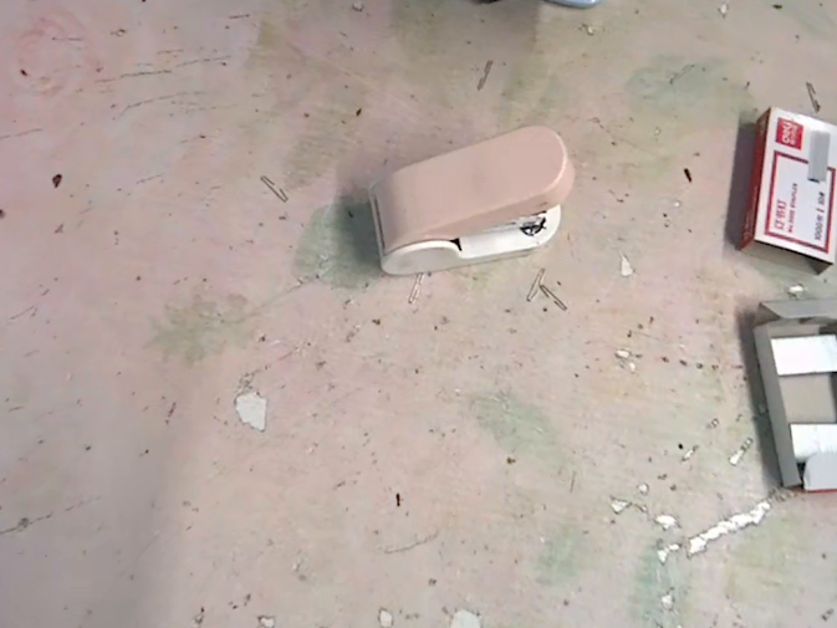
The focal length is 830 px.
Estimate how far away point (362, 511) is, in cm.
26.5
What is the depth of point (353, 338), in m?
0.282
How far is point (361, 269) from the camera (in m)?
0.289
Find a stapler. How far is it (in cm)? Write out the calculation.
Location: (465, 205)
Edge pixels: (379, 238), (574, 174)
Span in pixels = √((574 - 379)² + (238 - 174)²) = 205 px
Actual span ≈ 6.4 cm
Distance from the camera = focal length · actual span / span in pixels = 830 · 6.4 / 205 = 25.9 cm
